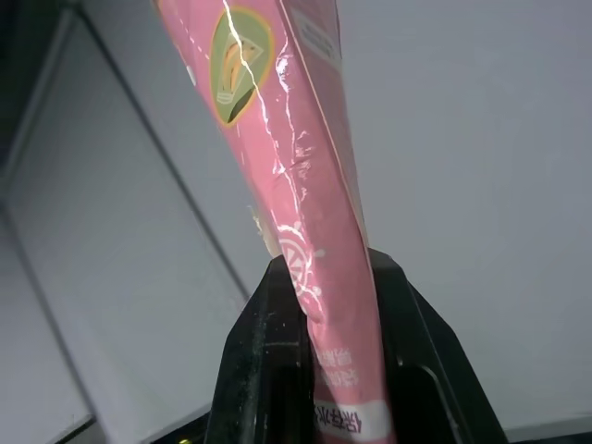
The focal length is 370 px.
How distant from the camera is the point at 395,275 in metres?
0.071

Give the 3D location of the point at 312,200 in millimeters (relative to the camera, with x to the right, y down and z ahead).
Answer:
(3, -4, 59)

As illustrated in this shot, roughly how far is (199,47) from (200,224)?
104.1 cm

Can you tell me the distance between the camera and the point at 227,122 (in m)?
0.067

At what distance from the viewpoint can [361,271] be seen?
59 millimetres

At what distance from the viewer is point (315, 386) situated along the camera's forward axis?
0.199 feet

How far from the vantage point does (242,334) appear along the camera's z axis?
0.064 m

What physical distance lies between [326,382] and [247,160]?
40 mm

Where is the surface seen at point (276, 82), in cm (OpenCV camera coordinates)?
(-0.3, -2.4, 6.1)

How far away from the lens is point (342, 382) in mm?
58

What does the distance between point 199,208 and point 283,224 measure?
104.5 centimetres

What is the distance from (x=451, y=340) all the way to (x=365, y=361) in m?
0.015

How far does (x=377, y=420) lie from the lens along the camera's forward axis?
0.058 meters

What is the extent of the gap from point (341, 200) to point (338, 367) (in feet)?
0.088

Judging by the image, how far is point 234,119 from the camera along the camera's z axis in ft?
0.217

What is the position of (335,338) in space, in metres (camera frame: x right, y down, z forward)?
(0.006, 0.018, 0.058)

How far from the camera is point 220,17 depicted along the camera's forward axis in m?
0.066

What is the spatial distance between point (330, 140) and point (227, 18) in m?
0.031
